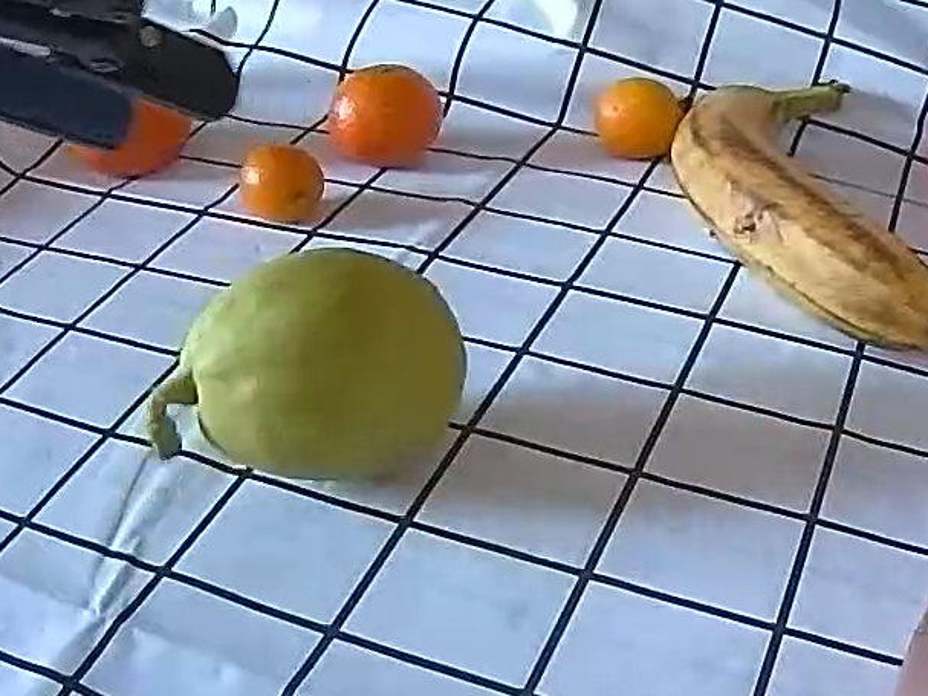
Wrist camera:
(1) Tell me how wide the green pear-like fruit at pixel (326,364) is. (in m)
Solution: 0.068m
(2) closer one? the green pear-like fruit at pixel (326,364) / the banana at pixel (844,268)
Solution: the green pear-like fruit
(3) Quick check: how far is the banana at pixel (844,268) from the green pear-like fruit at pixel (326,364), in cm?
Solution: 15.8cm
